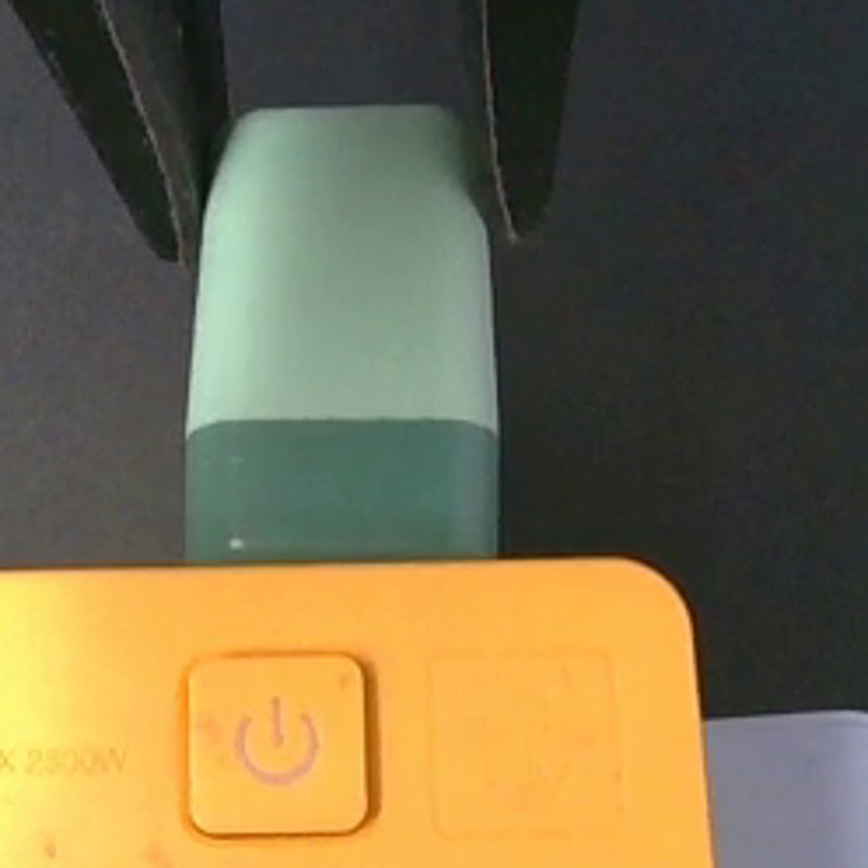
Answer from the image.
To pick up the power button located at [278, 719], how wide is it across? 1.2 centimeters, roughly.
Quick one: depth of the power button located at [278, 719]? Close to 9.2 centimeters.
